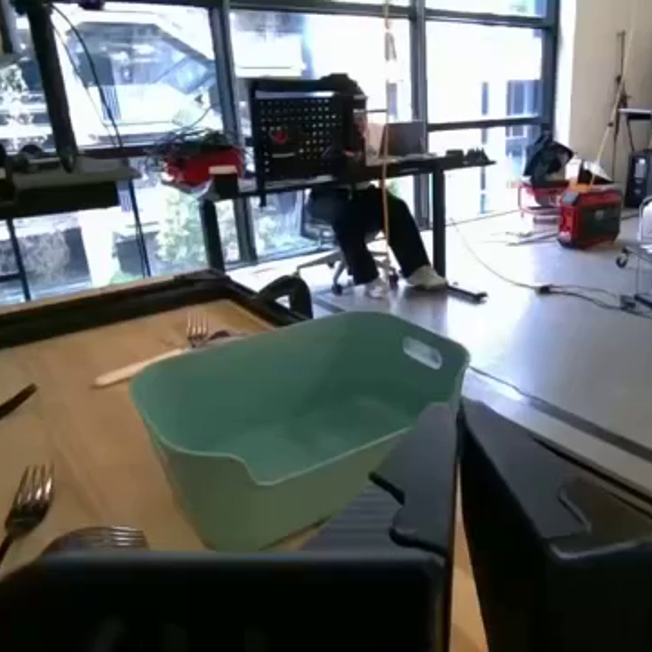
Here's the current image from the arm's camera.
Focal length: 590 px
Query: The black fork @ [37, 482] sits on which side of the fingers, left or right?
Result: Left, no doubt.
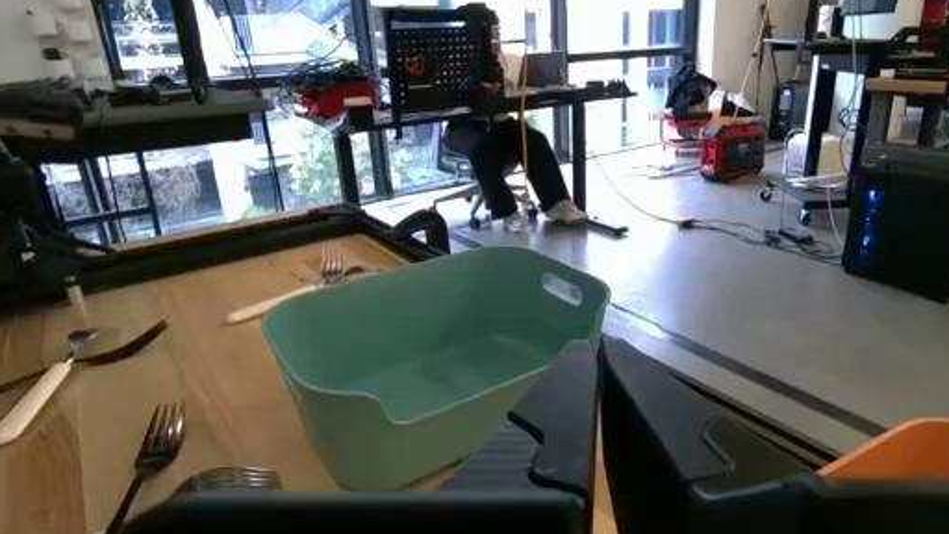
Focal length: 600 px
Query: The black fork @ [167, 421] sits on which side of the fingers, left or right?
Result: Left, no doubt.
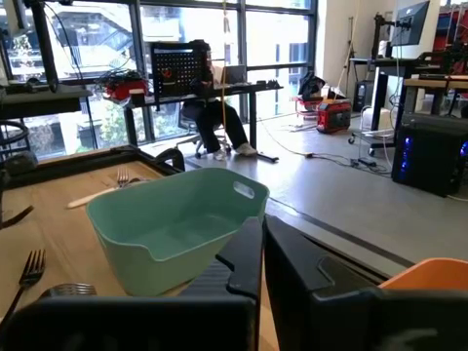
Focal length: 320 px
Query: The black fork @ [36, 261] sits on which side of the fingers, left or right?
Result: Left, no doubt.
